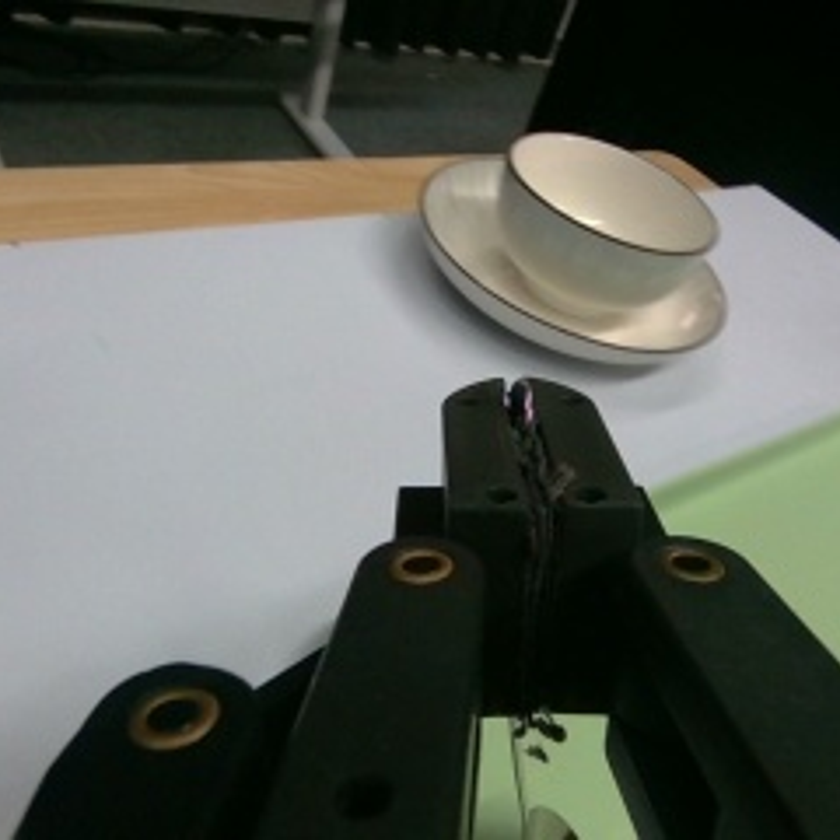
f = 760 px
The cream bowl at (596, 271) has a width of 9.8 cm.
The matching saucer at (593, 341) and the cream bowl at (596, 271) sit about 3.4 cm from each other.
